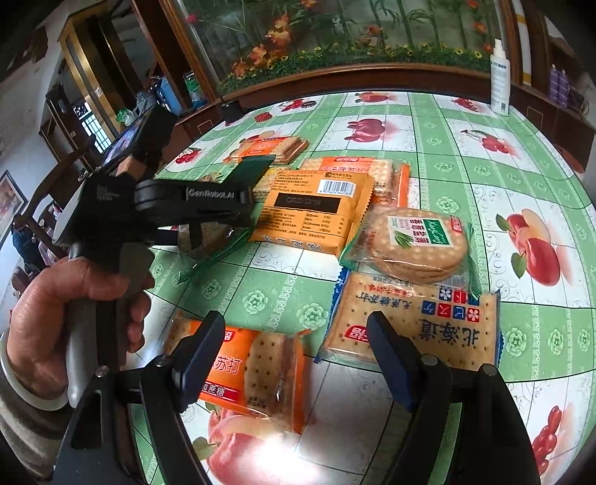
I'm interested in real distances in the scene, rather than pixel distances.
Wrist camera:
Operator: Between the spot at 177,90 and the spot at 449,313, how far is it? Tell me briefly.
Robot: Just about 171.6 centimeters.
Operator: What's the camera-distance offset of the spot at 177,90 beyond the spot at 449,313? Tell me briefly.
Robot: Close to 98.4 centimeters.
Operator: How far does the spot at 239,200 lie from the point of view of this shot? Tell me briefly.
Robot: It's roughly 16.0 centimeters from the lens.
Operator: Please compare the spot at 170,198 and the spot at 262,288 and say which is nearer to the camera. Tell me briefly.
Robot: The spot at 170,198 sits closer.
Operator: Please determine how far apart the spot at 239,200 and the spot at 190,429 are. Tell me briefly.
Robot: About 17.7 centimeters apart.
Operator: How far off is the spot at 190,429 from whoever took this picture? Tell me briefly.
Robot: Approximately 11.8 centimeters.
